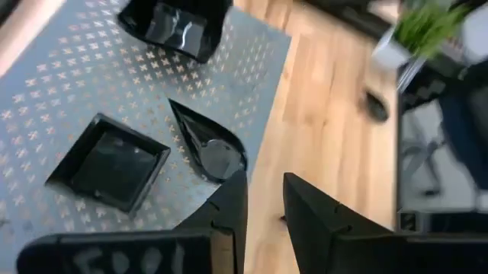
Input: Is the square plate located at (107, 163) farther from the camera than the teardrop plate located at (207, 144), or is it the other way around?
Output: The teardrop plate.
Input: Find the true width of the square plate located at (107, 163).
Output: About 6.3 cm.
